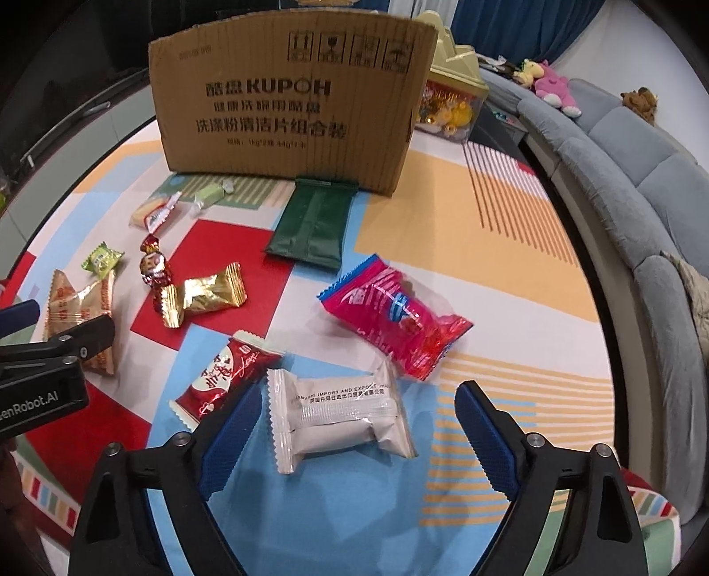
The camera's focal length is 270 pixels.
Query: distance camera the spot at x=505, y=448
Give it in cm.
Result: 6.6 cm.
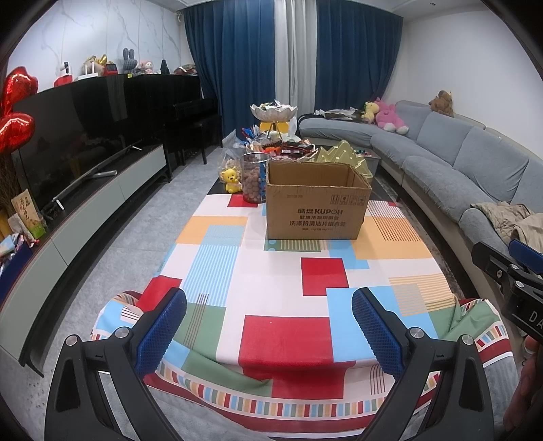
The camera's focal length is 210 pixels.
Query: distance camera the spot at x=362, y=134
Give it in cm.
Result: 182.7 cm.
